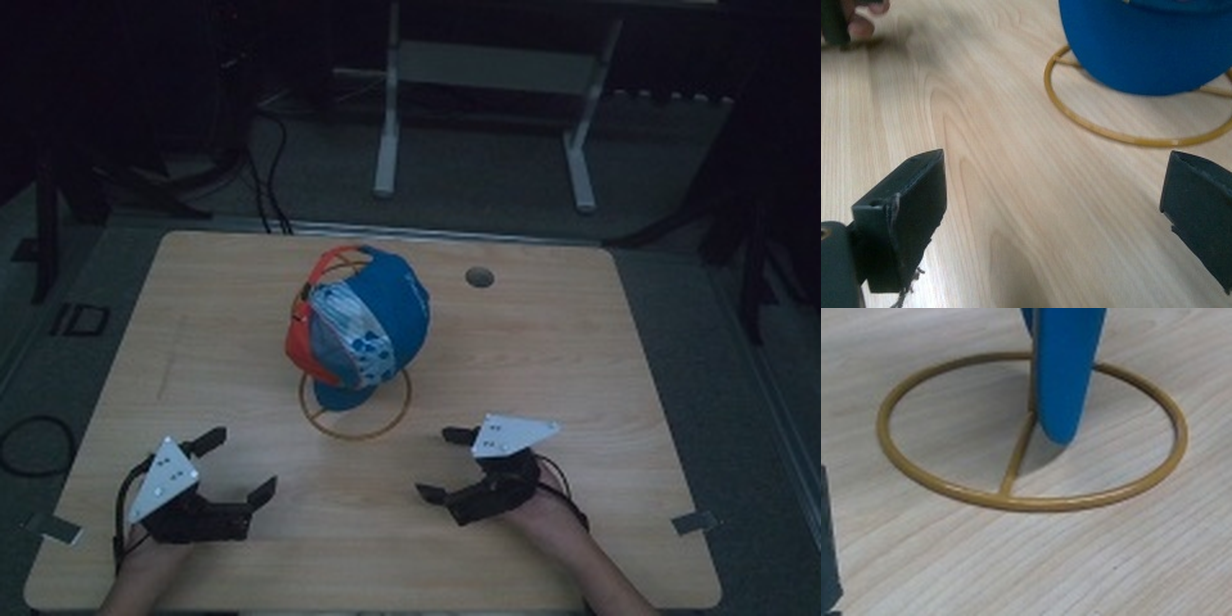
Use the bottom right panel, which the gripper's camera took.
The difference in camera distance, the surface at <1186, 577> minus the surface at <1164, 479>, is -50 mm.
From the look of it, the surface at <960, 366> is 332 mm from the camera.
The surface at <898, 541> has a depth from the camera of 201 mm.
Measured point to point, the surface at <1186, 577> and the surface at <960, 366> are 201 mm apart.
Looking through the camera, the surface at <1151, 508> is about 222 mm away.
